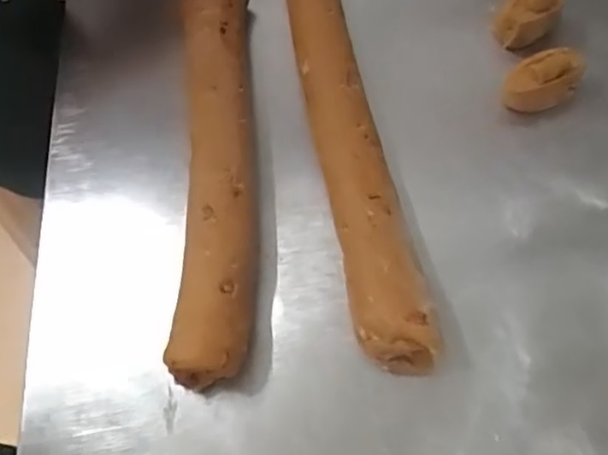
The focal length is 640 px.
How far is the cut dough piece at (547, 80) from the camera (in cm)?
55.0
